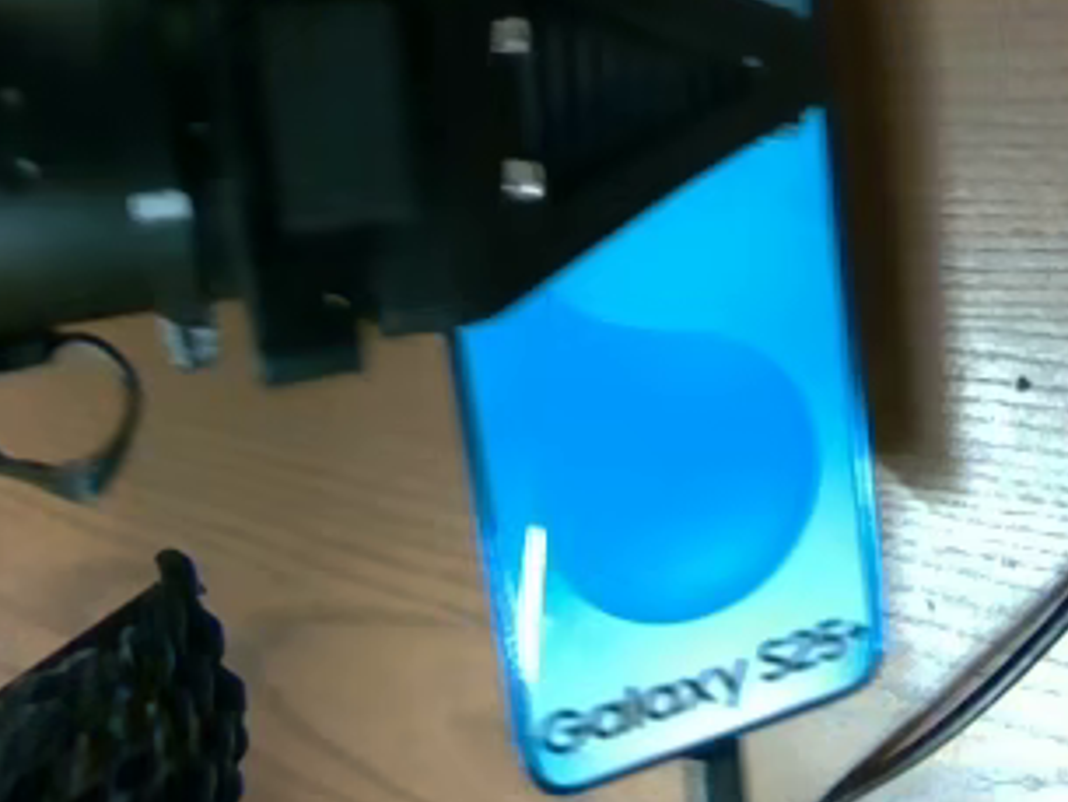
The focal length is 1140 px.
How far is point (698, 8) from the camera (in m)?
0.185
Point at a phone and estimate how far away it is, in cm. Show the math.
Location: (663, 401)
Endpoints: (475, 481), (867, 425)
Apparent size = √((867 - 475)² + (481 - 425)²) = 396 px
Actual size ≈ 7.4 cm
Distance from the camera = focal length · actual size / apparent size = 1140 · 7.4 / 396 = 21.3 cm
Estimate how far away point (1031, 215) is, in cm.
23.6
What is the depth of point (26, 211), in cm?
14.4
